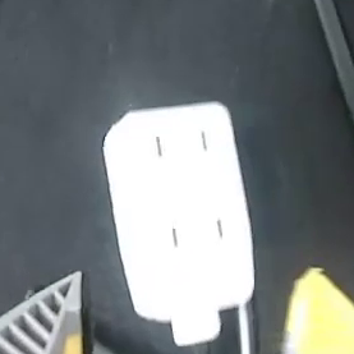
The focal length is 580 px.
the spot at (275, 12) depth:
0.16 m
the spot at (350, 104) depth:
0.16 m
the spot at (314, 26) depth:
0.16 m
